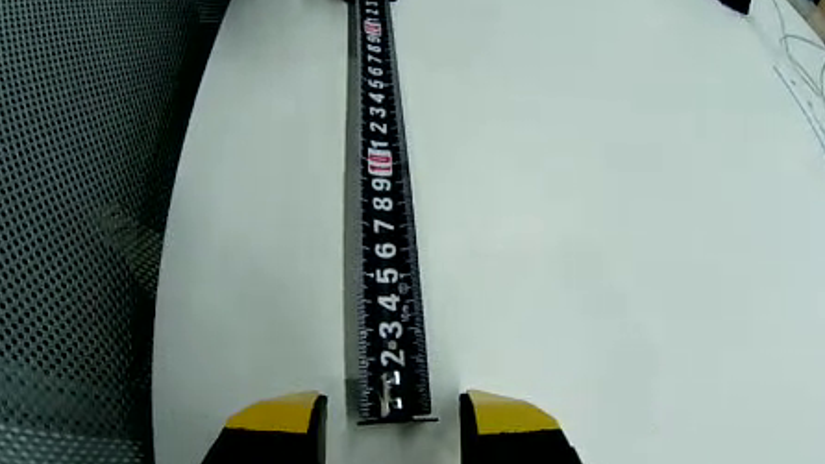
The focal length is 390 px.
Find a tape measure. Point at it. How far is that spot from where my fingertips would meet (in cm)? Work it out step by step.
Where the fingertips would meet: pixel (392, 392), depth ≈ 12.5 cm
Tape measure: pixel (393, 350), depth ≈ 13.1 cm
Forward = object depth − fingertip depth = 13.1 − 12.5 = 0.6 cm
Right of the fingertips ≈ 0.0 cm
Down from the fingertips ≈ -1.4 cm
Straight-line distance = √(forward² + right² + down²) = √(0.6² + 0.0² + (-1.4)²) = 1.5 cm
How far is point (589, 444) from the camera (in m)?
0.121
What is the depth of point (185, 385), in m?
0.132
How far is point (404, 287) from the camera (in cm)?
14.3
